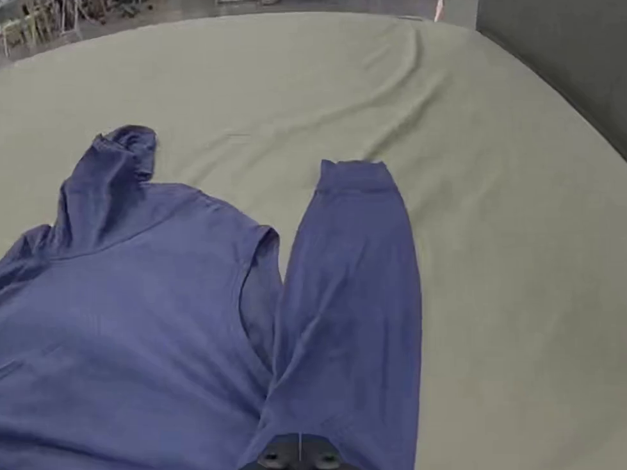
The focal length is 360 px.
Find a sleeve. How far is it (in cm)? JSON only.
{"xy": [347, 292], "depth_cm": 31.0}
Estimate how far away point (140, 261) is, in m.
0.342
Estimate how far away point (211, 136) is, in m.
0.487
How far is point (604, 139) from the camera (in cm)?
52.1
